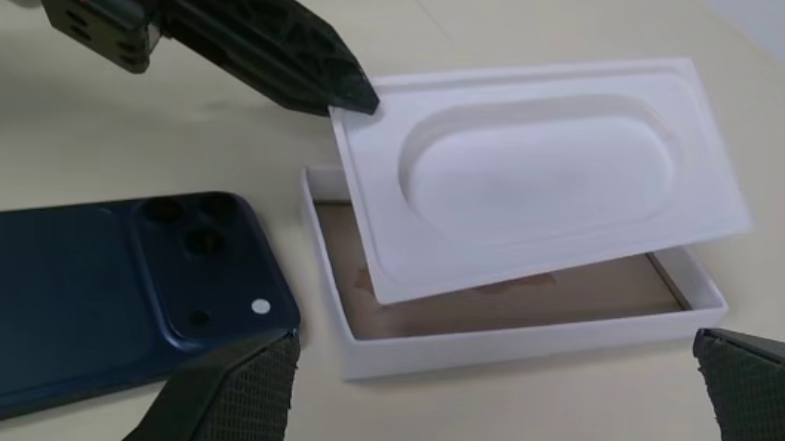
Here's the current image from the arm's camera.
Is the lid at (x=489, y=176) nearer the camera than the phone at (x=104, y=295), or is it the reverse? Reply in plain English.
Between the lid at (x=489, y=176) and the phone at (x=104, y=295), the one that comes first in depth is the phone.
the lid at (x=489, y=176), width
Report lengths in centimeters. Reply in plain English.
For the lid at (x=489, y=176), the width is 7.7 cm.
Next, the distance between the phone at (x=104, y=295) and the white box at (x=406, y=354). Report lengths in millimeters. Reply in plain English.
The segment joining the phone at (x=104, y=295) and the white box at (x=406, y=354) has a length of 100 mm.
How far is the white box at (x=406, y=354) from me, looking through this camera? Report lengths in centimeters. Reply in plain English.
The white box at (x=406, y=354) has a depth from the camera of 19.4 cm.
